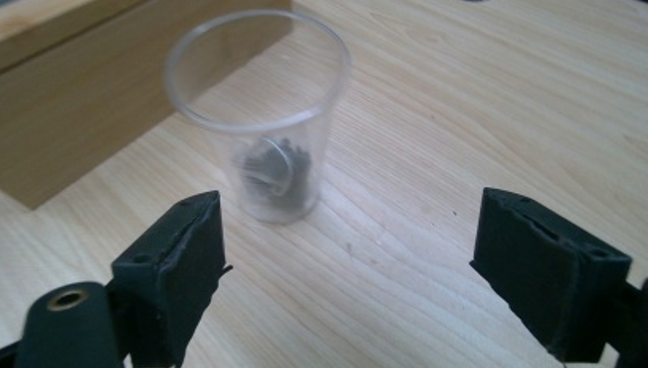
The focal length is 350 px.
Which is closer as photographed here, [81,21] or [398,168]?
[81,21]

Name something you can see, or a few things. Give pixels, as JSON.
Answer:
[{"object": "clear plastic cup", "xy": [259, 113]}]

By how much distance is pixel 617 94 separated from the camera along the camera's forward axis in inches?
10.41

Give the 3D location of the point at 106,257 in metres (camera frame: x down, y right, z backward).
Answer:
(0.040, -0.118, -0.185)

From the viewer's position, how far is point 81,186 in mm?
208

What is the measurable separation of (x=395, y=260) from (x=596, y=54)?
0.861 ft

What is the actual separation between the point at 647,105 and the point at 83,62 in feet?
1.235

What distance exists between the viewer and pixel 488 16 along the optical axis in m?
0.315

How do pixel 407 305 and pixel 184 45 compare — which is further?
pixel 407 305

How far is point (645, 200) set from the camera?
0.703 feet

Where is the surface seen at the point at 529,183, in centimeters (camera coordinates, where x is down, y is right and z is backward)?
(0.0, 13.1, -21.9)

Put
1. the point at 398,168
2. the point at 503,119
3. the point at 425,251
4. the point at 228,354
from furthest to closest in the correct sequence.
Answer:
1. the point at 503,119
2. the point at 398,168
3. the point at 425,251
4. the point at 228,354

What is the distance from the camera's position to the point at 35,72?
0.529 feet

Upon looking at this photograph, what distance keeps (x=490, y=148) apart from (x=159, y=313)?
8.95 inches

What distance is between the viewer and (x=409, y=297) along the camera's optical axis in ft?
0.588

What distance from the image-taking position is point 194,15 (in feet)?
0.697

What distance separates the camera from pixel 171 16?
201 millimetres
